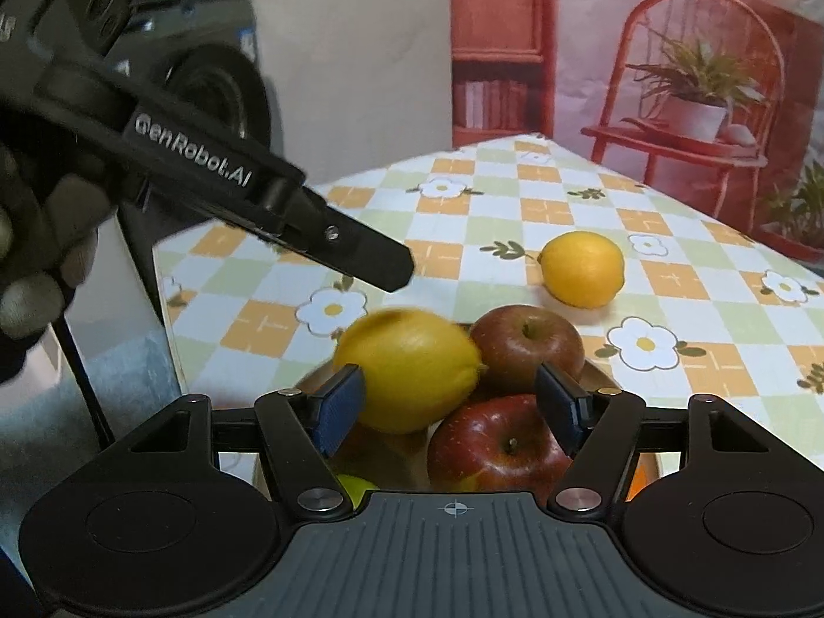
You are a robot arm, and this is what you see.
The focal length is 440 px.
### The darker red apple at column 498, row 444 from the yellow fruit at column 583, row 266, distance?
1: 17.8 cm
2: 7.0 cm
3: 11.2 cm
1

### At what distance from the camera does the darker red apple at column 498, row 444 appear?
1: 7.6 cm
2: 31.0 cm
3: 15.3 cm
3

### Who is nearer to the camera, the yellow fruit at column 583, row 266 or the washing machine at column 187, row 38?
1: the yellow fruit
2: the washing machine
1

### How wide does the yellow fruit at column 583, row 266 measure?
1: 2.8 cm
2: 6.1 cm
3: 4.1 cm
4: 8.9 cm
2

